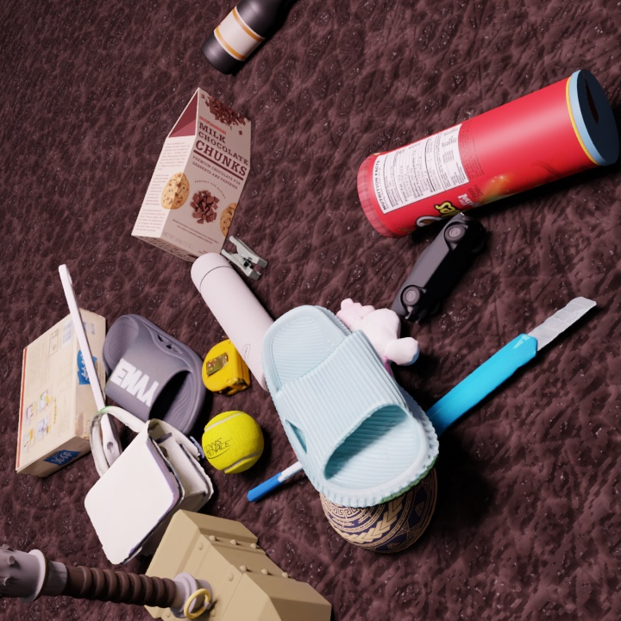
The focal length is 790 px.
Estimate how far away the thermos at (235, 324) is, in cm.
91.6
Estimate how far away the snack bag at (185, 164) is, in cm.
104.0
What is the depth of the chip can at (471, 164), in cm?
71.4
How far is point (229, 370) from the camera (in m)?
0.91
